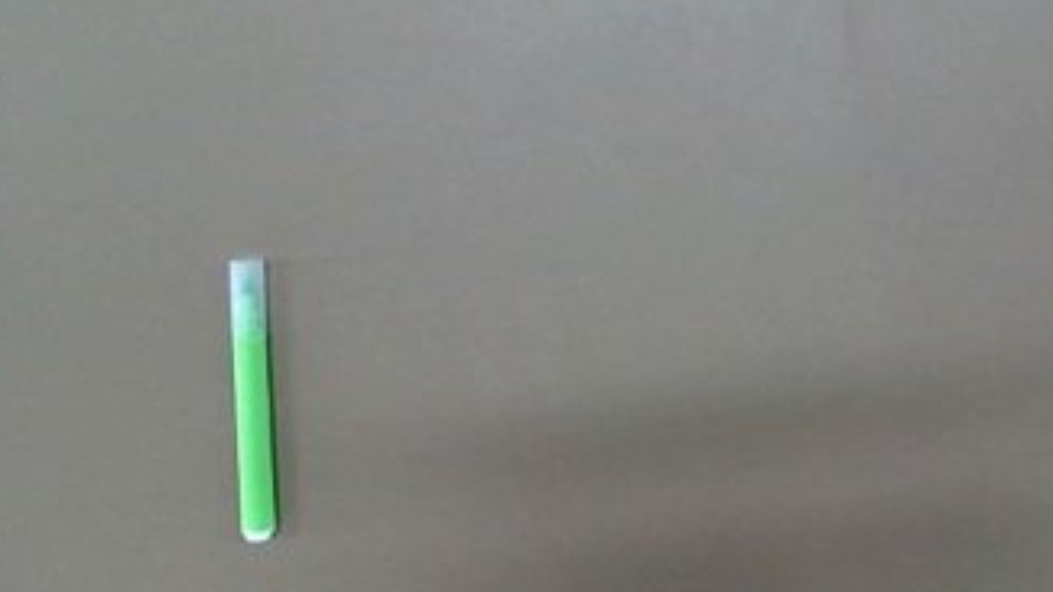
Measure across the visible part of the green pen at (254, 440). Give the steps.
Physical span ≈ 13.3 cm
Edges: (247, 258), (259, 541)
Span in the image = √((259 − 247)² + (541 − 258)²) = 283 px
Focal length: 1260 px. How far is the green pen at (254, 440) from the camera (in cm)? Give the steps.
Distance from the camera = focal length × physical span / span in the image = 1260 × 13.3 / 283 = 59.2 cm
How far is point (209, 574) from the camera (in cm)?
59.9
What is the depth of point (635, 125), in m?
0.56
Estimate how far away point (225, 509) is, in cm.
59.3
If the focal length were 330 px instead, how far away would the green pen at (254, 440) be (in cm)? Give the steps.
Distance from the camera = focal length × physical span / span in the image = 330 × 13.3 / 283 = 15.5 cm
